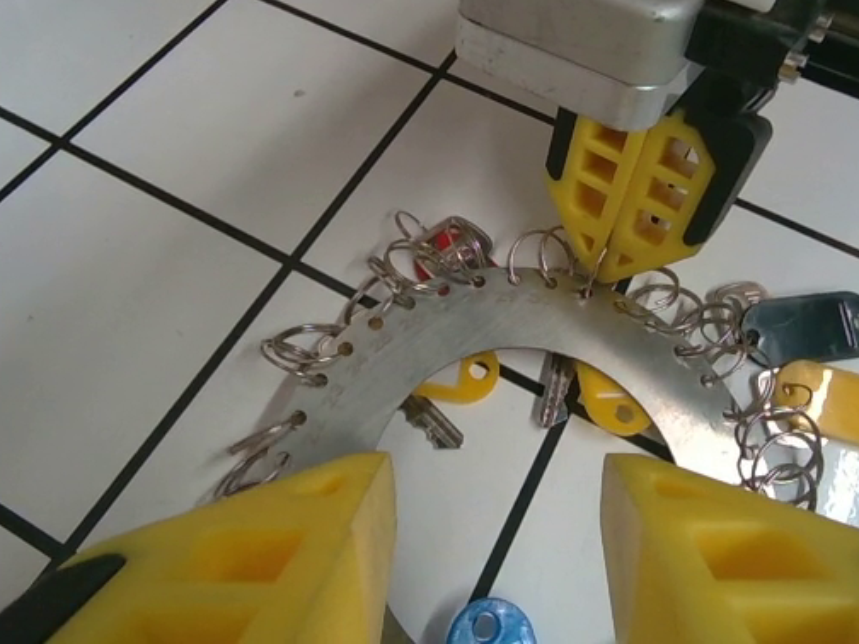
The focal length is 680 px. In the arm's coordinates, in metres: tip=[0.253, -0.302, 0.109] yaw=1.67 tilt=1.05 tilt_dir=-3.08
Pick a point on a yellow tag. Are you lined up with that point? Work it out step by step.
Yellow tag: at (851, 406)
Where the gripper would land if it went straight down: (467, 578)
Error right in the image ~ 0.115 m
Error up in the image ~ 0.048 m
Image right, in the arm's axes = (cos(yaw), sin(yaw)) = (cos(1.67), sin(1.67)) = (-0.099, 0.995)
Image up, in the arm's axes = (-sin(yaw), cos(yaw)) = (-0.995, -0.099)
Move = error right * image right + error up * image up = 0.115 * (-0.099, 0.995) + 0.048 * (-0.995, -0.099) = (-0.059, 0.110) m
New position = tip + move = (0.253, -0.302) + (-0.059, 0.110) = (0.194, -0.192) m
Distance to move = sqrt((-0.059)**2 + 0.110**2) = 0.125 m
Lined up (within 0.02 m)? 0.125 >= 0.02, so no
